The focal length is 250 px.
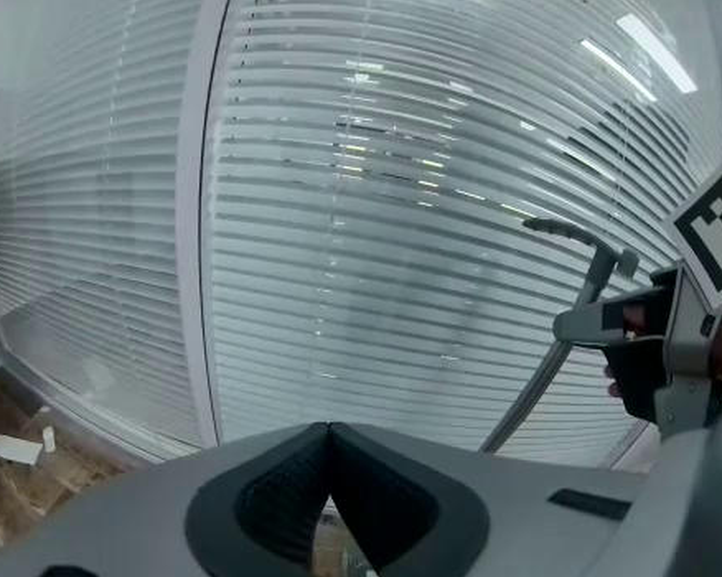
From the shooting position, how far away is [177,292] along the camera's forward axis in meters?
0.289

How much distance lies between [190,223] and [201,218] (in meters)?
0.020

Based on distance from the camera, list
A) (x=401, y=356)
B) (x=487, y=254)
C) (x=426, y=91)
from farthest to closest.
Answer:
(x=401, y=356) > (x=487, y=254) > (x=426, y=91)

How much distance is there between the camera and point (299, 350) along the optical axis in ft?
1.063

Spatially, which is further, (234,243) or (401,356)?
(401,356)

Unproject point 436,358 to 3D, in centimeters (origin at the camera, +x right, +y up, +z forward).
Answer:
(10.6, -9.7, 33.8)

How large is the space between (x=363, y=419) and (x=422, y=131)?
15.98 inches

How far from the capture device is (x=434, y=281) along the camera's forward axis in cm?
29.6

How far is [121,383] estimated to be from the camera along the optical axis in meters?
0.358

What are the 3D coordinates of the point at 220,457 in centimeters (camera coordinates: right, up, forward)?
(-4.3, -5.3, 6.0)

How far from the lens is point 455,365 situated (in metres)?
0.342

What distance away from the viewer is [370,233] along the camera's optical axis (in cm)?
27.5

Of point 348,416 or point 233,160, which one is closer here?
point 233,160

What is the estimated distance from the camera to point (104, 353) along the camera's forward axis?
1.082 feet

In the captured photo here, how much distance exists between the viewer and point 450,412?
1.230ft

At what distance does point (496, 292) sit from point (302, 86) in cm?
32.9

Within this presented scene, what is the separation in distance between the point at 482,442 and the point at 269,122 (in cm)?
60.0

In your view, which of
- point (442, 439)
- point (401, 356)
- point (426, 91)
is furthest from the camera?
point (442, 439)

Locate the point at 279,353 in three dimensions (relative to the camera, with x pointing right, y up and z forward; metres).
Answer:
(-0.113, -0.091, 0.325)

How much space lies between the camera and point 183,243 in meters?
0.264

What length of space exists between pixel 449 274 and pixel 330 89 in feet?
0.800

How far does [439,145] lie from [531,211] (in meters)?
0.138

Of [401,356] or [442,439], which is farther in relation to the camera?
[442,439]
